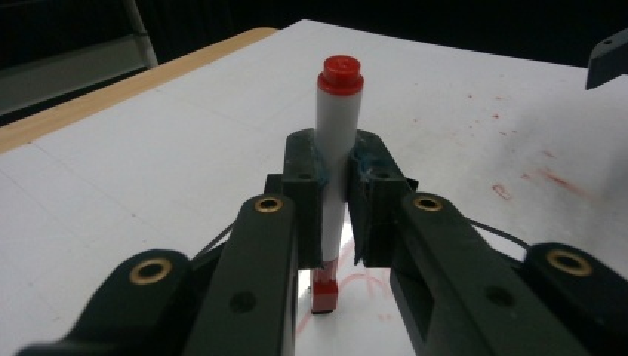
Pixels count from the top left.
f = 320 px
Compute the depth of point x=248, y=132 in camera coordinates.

Close to 27.7 centimeters.

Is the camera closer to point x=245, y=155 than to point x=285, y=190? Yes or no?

no

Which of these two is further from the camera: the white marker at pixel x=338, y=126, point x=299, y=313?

Point x=299, y=313 is further away.

